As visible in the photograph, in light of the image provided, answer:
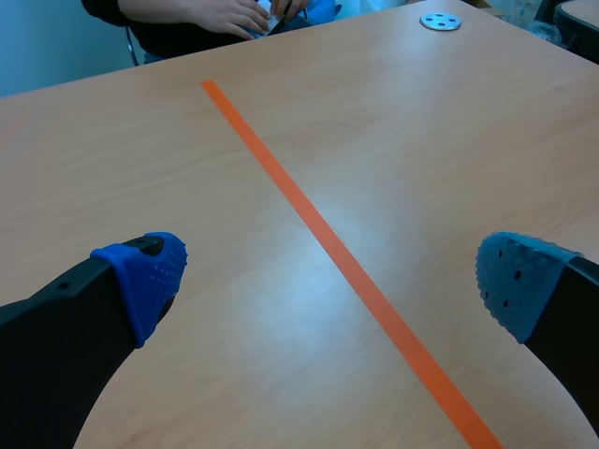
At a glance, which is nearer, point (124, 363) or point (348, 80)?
point (124, 363)

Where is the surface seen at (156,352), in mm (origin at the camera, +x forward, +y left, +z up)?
(296, 118, -97)

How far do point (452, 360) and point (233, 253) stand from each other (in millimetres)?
216

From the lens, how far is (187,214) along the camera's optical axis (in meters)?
0.388

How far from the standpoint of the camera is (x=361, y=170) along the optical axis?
0.437m

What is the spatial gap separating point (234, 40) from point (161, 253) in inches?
34.55

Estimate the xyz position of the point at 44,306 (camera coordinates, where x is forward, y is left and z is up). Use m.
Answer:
(0.067, 0.047, -0.014)

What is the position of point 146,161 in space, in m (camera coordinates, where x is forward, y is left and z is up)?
(0.440, 0.187, 0.085)

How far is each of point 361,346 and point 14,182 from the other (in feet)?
1.374

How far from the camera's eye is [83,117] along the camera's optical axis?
19.37 inches

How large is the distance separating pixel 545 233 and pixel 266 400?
326 millimetres

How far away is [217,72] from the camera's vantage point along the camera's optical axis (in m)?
0.573

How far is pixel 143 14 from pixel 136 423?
803mm

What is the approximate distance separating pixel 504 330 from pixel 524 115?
354 mm

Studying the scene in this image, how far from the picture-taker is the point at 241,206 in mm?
397

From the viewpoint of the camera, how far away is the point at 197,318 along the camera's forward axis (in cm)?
31.5

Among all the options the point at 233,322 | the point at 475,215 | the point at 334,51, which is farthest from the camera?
the point at 334,51

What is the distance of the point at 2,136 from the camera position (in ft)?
1.522

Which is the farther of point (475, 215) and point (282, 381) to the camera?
point (475, 215)

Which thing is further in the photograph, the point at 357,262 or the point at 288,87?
the point at 288,87

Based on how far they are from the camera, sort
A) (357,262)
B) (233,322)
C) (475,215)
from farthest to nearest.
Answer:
(475,215) > (357,262) > (233,322)

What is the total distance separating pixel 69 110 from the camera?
500 mm

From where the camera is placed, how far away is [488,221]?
39.1 cm
